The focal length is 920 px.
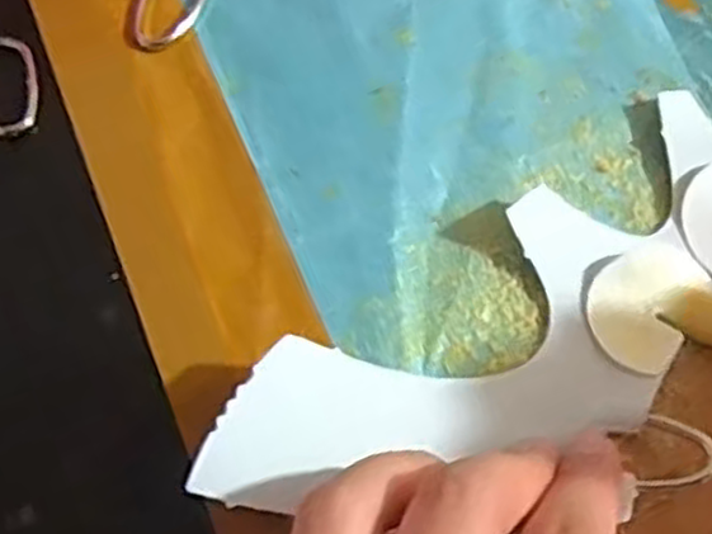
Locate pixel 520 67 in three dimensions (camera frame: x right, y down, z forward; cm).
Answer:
(4.9, -5.9, 26.9)

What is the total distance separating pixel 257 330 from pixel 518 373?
6.7cm

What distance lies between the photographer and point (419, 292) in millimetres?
240

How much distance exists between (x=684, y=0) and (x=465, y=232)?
0.110m

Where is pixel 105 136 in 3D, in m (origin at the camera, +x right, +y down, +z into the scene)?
(-0.070, -0.037, 0.262)

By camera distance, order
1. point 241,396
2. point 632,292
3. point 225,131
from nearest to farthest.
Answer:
point 241,396 < point 632,292 < point 225,131

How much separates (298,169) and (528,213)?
0.064 m

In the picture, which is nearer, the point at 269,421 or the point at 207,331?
the point at 269,421

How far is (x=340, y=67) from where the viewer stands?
0.872 feet

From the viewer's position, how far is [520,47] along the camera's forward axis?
272 millimetres

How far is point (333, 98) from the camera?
0.858ft

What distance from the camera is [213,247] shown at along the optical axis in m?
0.248

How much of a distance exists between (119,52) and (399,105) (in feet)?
0.276

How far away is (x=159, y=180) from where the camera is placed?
25.6 centimetres

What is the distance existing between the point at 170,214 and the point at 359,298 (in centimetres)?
5.7

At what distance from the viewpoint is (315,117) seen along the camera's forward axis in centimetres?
26.0

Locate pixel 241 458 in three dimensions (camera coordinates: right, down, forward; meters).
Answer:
(-0.025, 0.043, 0.210)

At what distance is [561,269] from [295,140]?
82 mm

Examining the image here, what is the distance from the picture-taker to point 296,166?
0.833ft

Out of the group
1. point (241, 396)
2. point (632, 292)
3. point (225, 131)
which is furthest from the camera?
point (225, 131)

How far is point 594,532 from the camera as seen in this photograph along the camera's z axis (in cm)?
18.0

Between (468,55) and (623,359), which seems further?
(468,55)

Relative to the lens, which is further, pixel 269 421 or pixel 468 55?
pixel 468 55
